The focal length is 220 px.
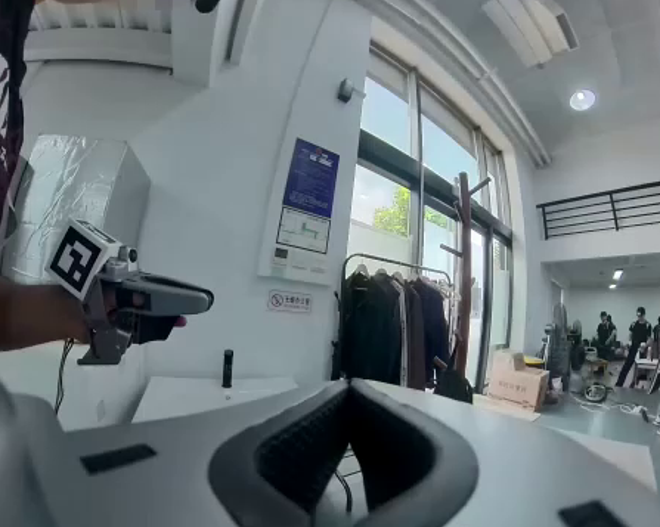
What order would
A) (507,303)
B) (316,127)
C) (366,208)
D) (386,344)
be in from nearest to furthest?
(386,344) → (316,127) → (366,208) → (507,303)

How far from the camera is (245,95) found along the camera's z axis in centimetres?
117.7

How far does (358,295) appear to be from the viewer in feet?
4.201

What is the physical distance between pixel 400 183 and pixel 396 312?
4.917 feet

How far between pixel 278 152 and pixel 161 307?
123.4 cm

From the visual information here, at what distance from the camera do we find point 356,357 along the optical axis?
3.817ft

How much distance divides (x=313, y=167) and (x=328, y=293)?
761mm

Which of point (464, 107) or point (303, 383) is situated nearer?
point (303, 383)

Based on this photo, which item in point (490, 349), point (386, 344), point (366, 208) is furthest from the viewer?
point (490, 349)

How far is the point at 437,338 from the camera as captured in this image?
4.056ft

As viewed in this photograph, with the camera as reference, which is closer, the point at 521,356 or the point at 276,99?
the point at 276,99

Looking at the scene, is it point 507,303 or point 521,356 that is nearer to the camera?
point 521,356

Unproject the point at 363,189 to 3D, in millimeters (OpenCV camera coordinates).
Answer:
(297, -664, 1930)

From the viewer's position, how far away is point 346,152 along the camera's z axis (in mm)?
1426

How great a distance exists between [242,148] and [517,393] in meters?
3.794

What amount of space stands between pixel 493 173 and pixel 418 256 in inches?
127.43

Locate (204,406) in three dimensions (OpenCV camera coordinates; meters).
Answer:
(-0.498, 0.546, 0.718)

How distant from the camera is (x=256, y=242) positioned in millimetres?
1148

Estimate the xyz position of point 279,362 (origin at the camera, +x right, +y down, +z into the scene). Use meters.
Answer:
(-0.277, 0.530, 1.131)

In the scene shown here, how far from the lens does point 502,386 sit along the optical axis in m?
2.236

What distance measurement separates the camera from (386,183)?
206.5cm

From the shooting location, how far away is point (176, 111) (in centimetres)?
100.9

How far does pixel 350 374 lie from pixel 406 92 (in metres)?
3.334
